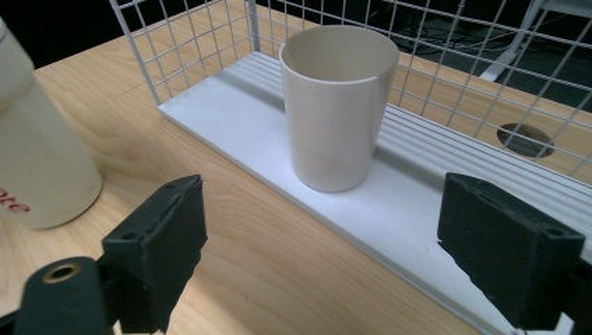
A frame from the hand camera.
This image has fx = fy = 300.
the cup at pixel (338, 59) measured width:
0.064 m
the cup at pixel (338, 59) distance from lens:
0.221 m
